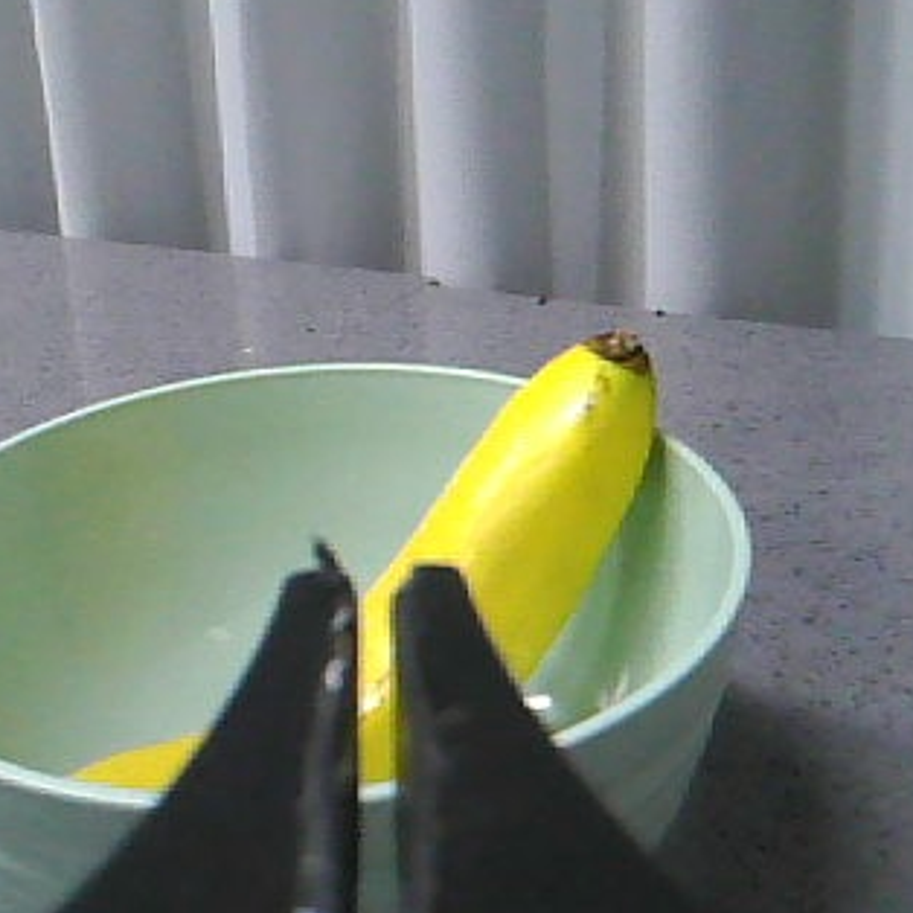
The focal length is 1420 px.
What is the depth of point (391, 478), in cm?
40.7
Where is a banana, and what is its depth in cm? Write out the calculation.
Position in the image: (527, 516)
Opposite edges: (431, 509), (574, 613)
Apparent size = √((574 − 431)² + (613 − 509)²) = 177 px
Actual size ≈ 4.2 cm
Depth = focal length × actual size ÷ apparent size = 1420 × 4.2 ÷ 177 = 33.7 cm
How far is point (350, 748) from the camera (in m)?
0.088
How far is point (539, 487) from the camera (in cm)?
34.1
